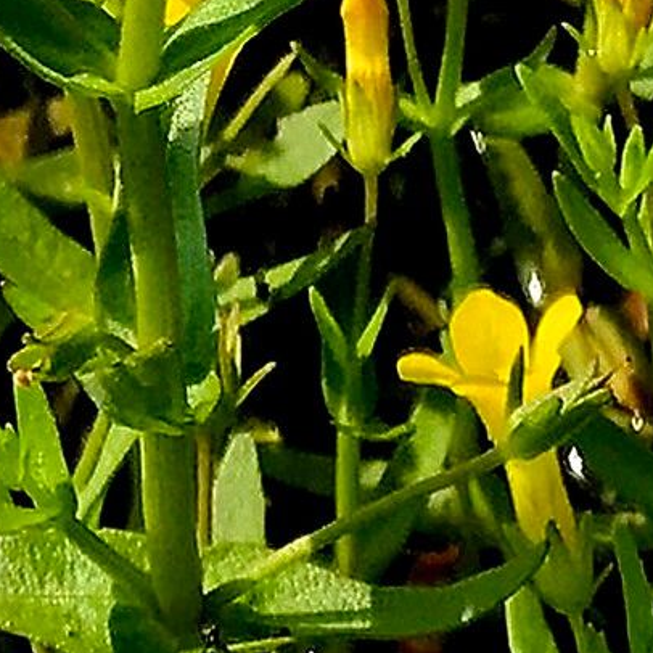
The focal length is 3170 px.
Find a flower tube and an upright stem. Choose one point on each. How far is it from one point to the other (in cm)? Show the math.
Flower tube: at (488, 390), depth ≈ 18.9 cm
Upright stem: at (158, 264), depth ≈ 17.3 cm
Difference in the image plane ≈ 2.0 cm
Depth difference = 18.9 − 17.3 = 1.6 cm
Distance = √(difference in the image plane² + depth difference²) = √(2.0² + 1.6²) = 2.6 cm
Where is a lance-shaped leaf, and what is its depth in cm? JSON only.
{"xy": [362, 600], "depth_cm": 18.4}
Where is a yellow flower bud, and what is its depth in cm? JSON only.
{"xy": [367, 74], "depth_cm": 20.0}
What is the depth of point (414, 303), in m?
0.230
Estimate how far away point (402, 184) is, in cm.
23.2
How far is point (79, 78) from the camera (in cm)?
16.8
